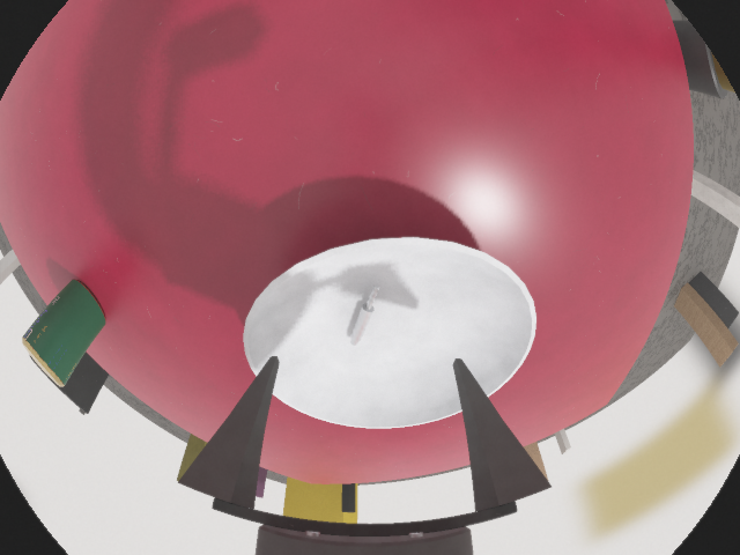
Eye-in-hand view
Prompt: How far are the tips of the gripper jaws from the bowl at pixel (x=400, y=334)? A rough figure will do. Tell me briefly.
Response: Looks like 50 mm.

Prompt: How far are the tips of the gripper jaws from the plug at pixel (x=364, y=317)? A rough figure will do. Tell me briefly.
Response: Looks like 32 mm.

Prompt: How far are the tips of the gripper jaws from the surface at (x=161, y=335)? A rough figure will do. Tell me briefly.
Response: Looks like 224 mm.

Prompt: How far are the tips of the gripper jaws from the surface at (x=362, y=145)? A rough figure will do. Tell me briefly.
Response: Looks like 118 mm.

